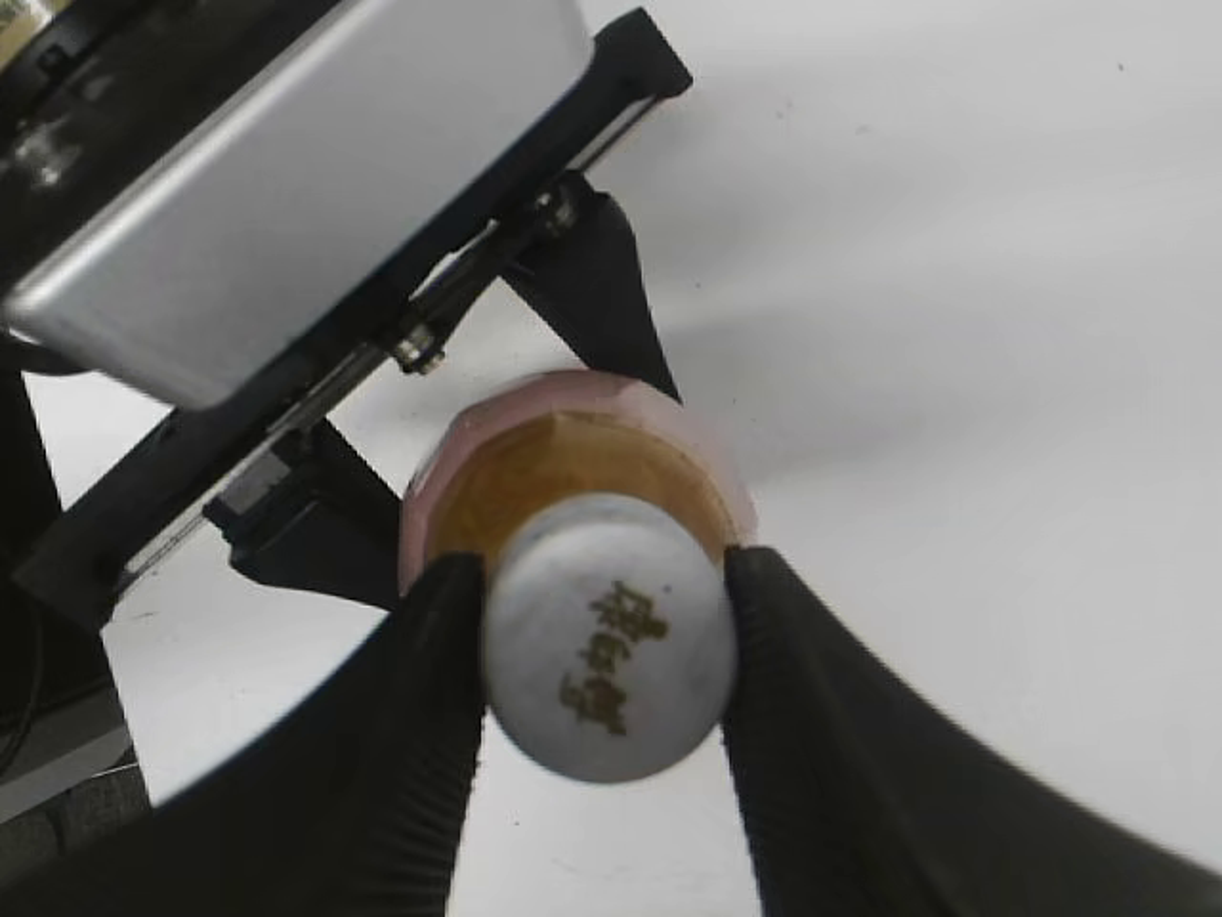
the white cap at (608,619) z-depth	10.5 cm
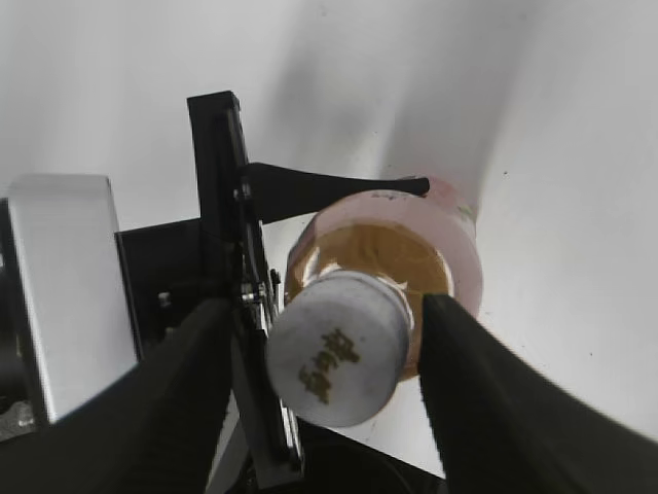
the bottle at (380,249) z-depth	14.5 cm
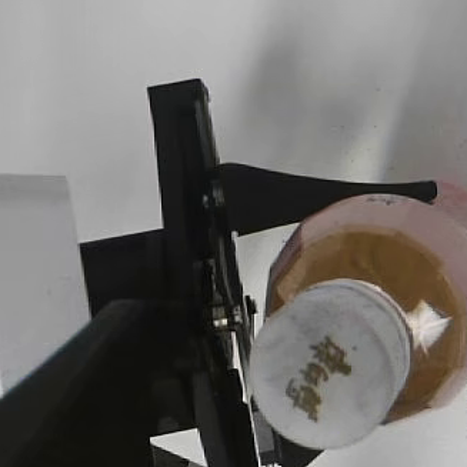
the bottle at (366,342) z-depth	13.6 cm
